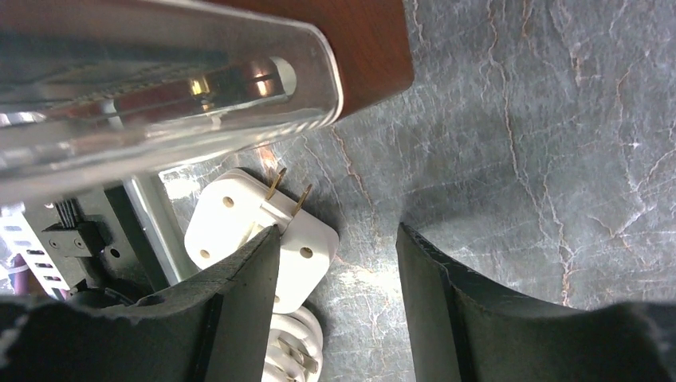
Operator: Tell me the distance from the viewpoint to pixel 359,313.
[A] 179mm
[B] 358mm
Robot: [A] 179mm
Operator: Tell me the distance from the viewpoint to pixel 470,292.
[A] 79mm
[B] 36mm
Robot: [A] 79mm
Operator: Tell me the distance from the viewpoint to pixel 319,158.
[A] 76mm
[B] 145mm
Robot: [B] 145mm
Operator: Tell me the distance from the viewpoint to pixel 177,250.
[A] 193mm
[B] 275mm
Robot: [A] 193mm
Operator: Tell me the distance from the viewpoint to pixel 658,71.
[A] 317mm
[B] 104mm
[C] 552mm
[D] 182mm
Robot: [B] 104mm
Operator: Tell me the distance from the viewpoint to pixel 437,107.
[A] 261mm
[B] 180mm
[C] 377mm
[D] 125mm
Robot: [D] 125mm
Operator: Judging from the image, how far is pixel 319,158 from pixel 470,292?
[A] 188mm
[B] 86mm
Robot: [B] 86mm
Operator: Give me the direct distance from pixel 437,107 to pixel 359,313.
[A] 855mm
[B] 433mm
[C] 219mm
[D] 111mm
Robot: [D] 111mm
